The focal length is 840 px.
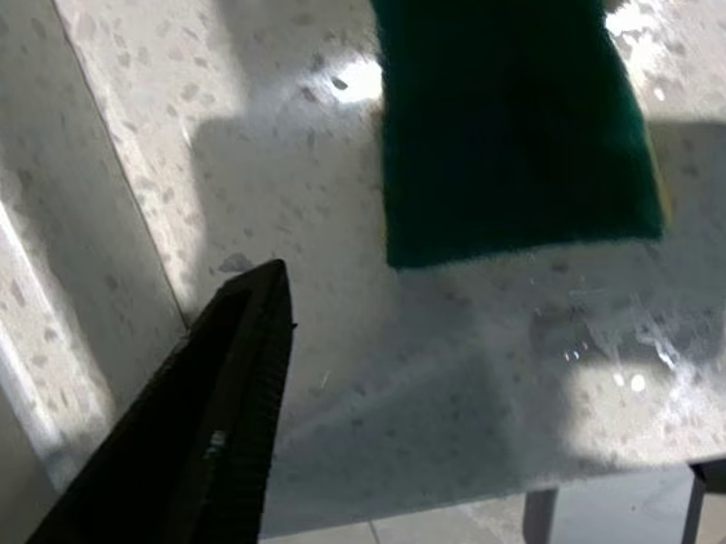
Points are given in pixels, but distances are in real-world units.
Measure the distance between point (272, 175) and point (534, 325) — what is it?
66 mm

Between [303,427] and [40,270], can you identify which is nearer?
[40,270]

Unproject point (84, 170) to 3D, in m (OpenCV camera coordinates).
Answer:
(-0.055, -0.020, 0.175)

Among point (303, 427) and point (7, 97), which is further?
point (303, 427)

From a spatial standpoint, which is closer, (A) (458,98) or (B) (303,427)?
(A) (458,98)

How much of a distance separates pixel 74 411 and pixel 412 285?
73 mm

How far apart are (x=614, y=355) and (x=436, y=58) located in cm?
7.7

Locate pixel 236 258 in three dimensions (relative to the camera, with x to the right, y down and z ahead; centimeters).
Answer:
(-2.7, -0.2, 18.8)

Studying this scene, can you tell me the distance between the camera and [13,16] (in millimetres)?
165

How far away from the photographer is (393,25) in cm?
16.1

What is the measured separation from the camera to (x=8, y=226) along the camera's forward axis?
155mm

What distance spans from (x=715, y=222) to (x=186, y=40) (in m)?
0.12

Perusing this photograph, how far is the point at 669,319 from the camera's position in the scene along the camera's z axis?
180 mm

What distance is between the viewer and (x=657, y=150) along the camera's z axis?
0.17 m

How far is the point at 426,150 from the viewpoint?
6.60 inches

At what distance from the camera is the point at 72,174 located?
17.1 cm

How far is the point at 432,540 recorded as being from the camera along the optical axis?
1198 mm

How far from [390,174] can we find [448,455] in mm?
72

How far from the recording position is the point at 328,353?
0.20 m

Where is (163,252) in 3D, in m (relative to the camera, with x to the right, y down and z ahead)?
(-0.044, -0.004, 0.192)
